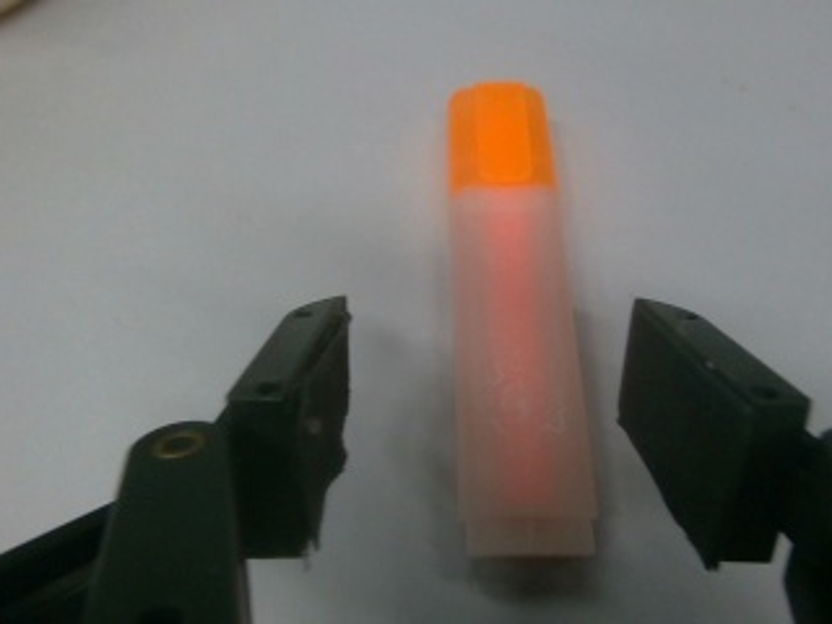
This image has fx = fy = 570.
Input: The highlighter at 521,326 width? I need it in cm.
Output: Around 2.6 cm.
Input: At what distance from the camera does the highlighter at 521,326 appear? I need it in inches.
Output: Around 4.7 in.
